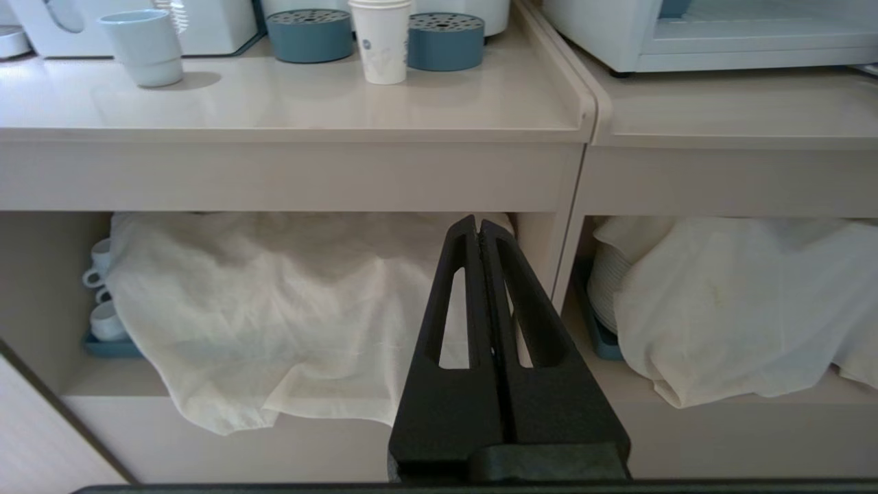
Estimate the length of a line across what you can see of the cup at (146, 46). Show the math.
True size ~ 7.3 cm
Endpoints: (115, 57), (176, 36)
Apparent size = sqrt((176 - 115)**2 + (57 - 36)**2) = 65 px
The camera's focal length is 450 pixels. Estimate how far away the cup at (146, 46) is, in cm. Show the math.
Depth = focal length * true size / apparent size = 450 * 7.3 / 65 = 50.5 cm
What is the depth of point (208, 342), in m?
0.778
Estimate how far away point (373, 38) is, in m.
0.524
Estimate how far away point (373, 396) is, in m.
0.763
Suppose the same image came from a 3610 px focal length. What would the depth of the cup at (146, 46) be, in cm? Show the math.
Depth = focal length * true size / apparent size = 3610 * 7.3 / 65 = 405.4 cm
